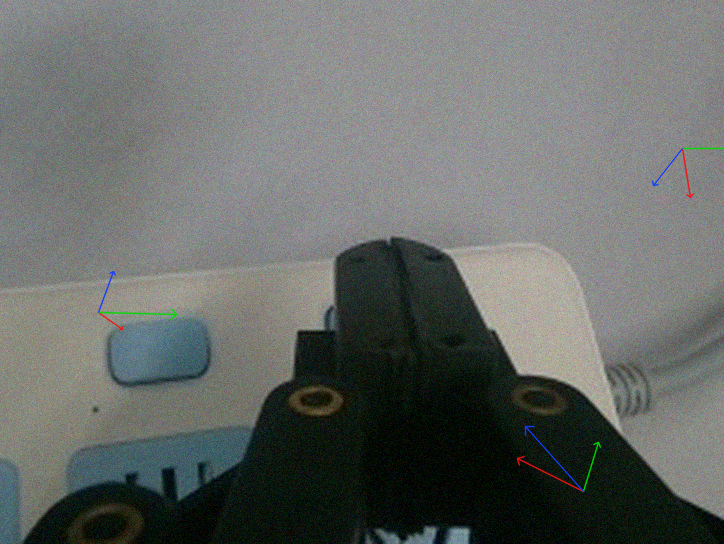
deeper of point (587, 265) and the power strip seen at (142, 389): Point (587, 265)
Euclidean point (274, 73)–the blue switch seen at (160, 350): 9.4 centimetres
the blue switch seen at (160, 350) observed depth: 12.4 centimetres
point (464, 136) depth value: 19.1 centimetres
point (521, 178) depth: 19.1 centimetres
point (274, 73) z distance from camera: 18.4 centimetres
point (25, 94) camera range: 16.5 centimetres
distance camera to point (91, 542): 5.4 centimetres
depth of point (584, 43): 21.3 centimetres
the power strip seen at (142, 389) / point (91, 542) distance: 7.1 centimetres
